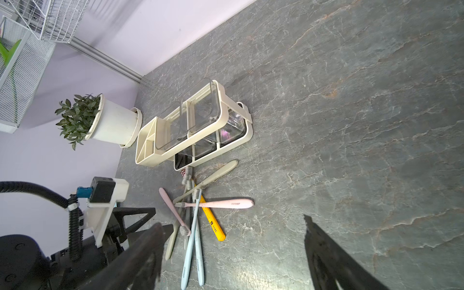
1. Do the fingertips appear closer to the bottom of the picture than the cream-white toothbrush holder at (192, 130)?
yes
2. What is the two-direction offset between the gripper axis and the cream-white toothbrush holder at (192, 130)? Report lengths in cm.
7.1 cm to the left; 2.1 cm down
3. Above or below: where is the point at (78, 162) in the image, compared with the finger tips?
above
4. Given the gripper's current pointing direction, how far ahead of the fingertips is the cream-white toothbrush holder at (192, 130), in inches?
approximately 7.6 in
